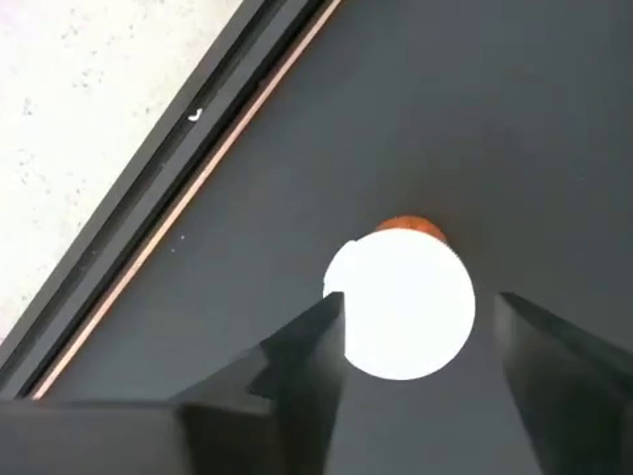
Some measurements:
Reaching the orange bottle located at (x=400, y=302) means the fingers travel 5mm left, 1mm up and 5mm forward.
